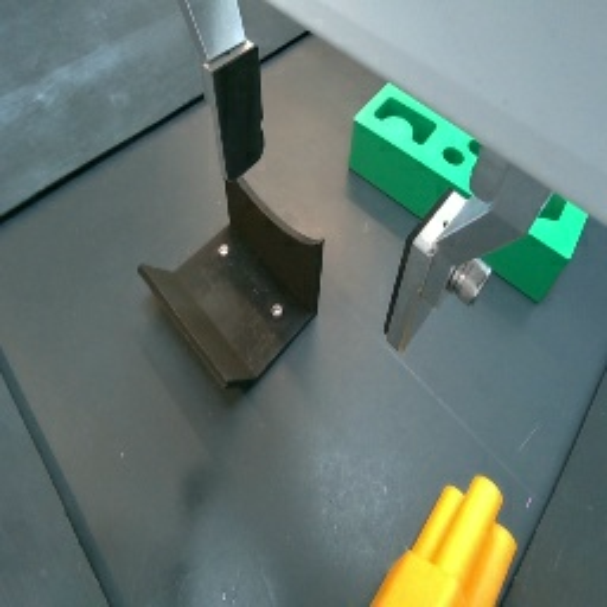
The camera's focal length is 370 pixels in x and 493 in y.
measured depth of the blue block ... No blue block in this image.
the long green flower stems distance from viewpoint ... Long green flower stems not found.
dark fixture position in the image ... x=238, y=297
